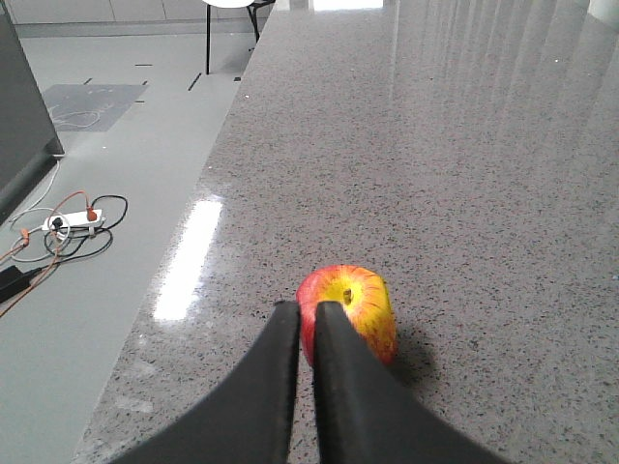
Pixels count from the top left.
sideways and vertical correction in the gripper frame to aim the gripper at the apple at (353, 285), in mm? It's 31 mm right and 82 mm down in the gripper's frame.
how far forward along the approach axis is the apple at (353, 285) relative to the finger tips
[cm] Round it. About 17 cm, forward only.
